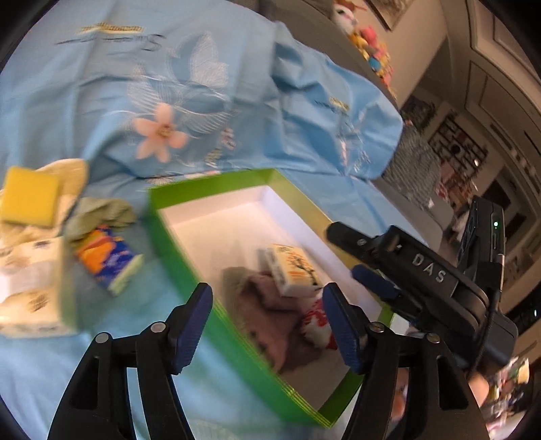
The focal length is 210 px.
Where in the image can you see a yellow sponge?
[30, 196]

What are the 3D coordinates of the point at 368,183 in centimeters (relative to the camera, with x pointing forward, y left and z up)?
(76.3, -40.9, 19.5)

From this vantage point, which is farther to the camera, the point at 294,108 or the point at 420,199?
the point at 420,199

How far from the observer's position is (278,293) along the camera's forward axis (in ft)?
0.717

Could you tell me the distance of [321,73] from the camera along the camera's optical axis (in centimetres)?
38.6

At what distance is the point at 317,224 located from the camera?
0.293m

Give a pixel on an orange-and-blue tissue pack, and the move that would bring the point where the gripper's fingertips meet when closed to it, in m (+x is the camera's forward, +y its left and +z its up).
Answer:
(108,257), offset (0.034, 0.161, 0.008)

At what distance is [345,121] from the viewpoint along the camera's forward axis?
0.501 metres

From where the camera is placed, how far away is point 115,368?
0.163ft

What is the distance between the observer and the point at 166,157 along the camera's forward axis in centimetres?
27.9

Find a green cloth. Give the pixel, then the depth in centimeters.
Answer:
(101,213), 16.9 centimeters

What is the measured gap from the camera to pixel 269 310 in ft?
0.667

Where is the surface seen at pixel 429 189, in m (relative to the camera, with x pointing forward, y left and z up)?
(1.007, -1.016, 0.264)

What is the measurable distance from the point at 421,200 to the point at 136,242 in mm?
1384

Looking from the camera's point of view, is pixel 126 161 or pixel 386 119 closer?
pixel 126 161

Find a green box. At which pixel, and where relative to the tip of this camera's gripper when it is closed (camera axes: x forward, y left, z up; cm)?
[210, 179], offset (11.0, 7.0, 9.7)

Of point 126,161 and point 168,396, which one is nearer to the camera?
point 168,396

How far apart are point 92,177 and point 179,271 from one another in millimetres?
218

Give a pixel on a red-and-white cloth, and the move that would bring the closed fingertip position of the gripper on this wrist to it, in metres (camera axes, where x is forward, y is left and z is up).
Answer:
[316, 318], offset (0.074, -0.052, -0.058)

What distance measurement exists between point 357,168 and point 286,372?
71.3 cm

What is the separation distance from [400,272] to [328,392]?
177 mm

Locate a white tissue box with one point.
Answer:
[30, 284]

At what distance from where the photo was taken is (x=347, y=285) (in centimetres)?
28.5
